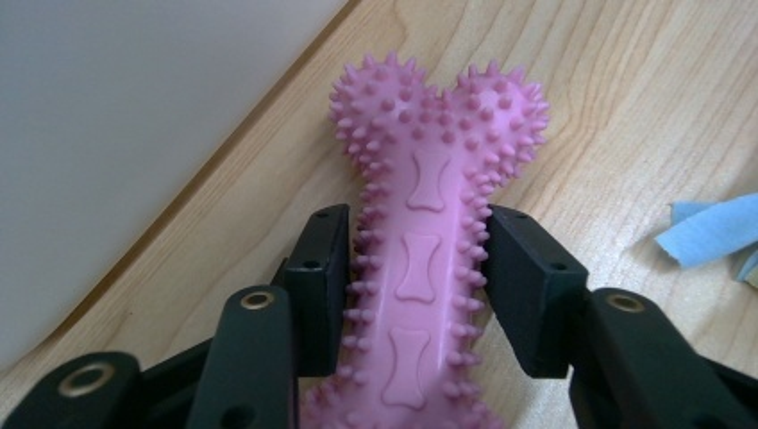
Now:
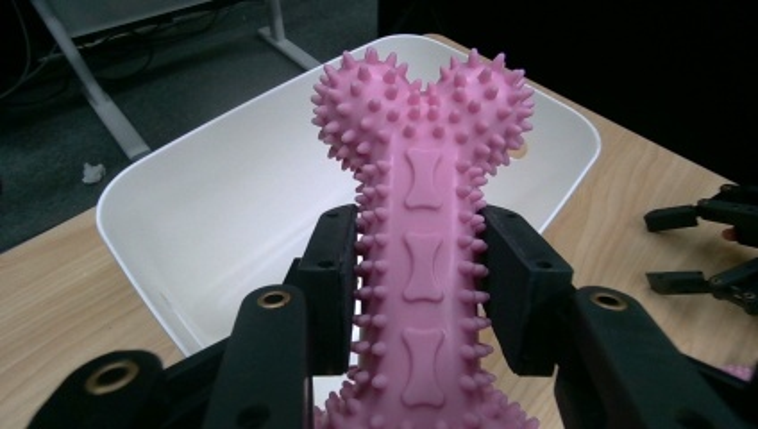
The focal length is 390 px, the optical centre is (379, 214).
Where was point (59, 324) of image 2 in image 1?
out of view
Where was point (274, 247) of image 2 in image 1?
out of view
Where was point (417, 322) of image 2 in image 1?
moved
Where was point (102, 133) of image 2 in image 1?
out of view
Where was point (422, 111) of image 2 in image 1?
moved
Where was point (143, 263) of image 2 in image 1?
out of view
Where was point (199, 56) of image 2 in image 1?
out of view
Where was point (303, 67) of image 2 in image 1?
out of view
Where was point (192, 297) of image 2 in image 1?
out of view
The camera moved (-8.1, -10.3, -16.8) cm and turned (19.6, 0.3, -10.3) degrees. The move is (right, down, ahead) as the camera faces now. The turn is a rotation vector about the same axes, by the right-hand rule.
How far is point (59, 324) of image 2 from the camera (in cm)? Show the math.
In image 1: out of view, so can't triangulate
Estimated depth ≈ 29.8 cm
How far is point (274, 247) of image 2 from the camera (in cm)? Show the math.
In image 1: out of view, so can't triangulate
Estimated depth ≈ 33.4 cm
